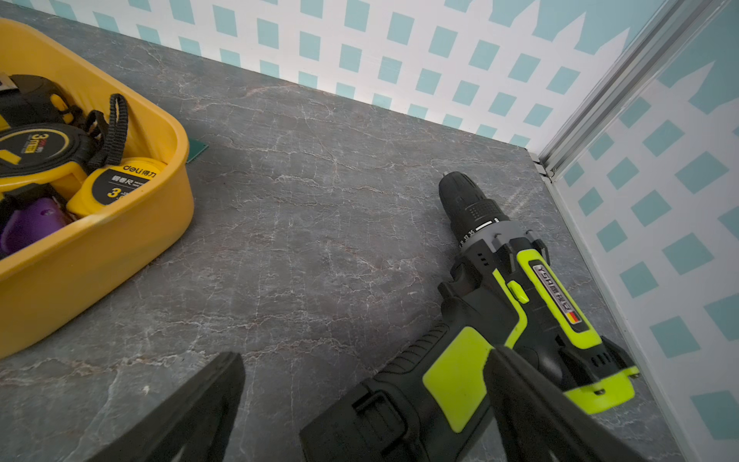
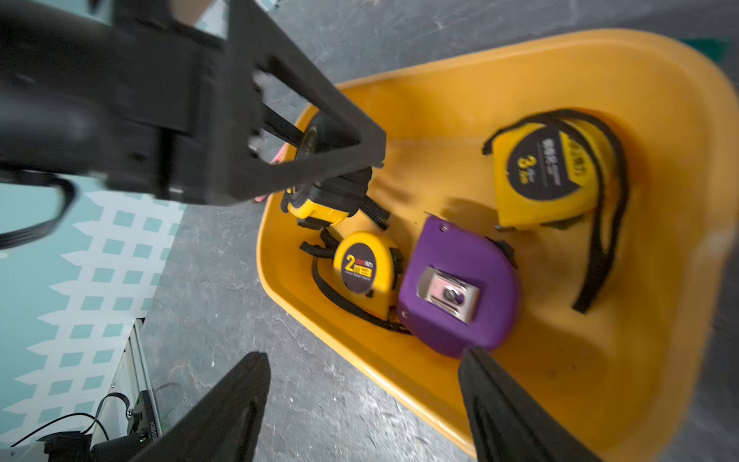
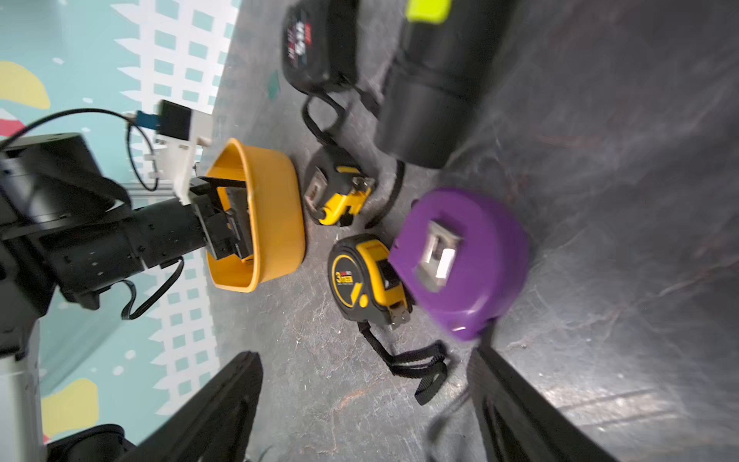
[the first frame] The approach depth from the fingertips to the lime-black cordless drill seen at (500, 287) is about 0.08 m.
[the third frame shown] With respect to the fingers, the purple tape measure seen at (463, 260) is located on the right.
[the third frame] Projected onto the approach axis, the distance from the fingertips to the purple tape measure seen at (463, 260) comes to 0.03 m.
